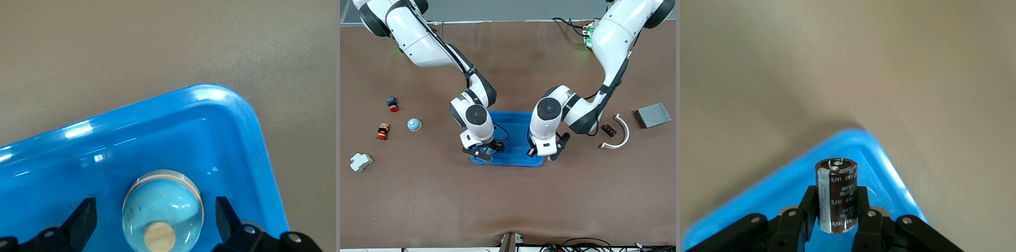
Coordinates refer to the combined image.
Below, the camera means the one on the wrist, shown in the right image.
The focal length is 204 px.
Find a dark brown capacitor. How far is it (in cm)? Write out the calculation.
Location: (836, 193)
Endpoints: (836, 158), (840, 233)
Span in pixels = √((840 - 836)² + (233 - 158)²) = 75 px
True span ≈ 5.2 cm
Depth = focal length × true span / span in pixels = 204 × 5.2 / 75 = 14.1 cm
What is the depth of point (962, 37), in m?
0.255
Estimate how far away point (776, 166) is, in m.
0.259
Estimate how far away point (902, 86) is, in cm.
25.7
